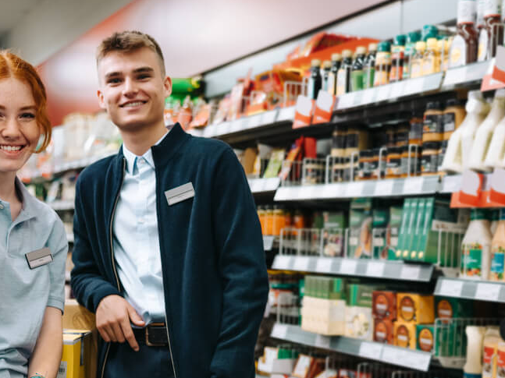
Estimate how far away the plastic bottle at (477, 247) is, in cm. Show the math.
Endpoints: (479, 208), (473, 278)
Physical size ≈ 23.1 cm
Apparent size = sqrt((479 - 473)^2 + (278 - 208)^2) = 70 px
Focal length ≈ 820 px
Distance = focal length * physical size / apparent size = 820 * 23.1 / 70 = 270.6 cm
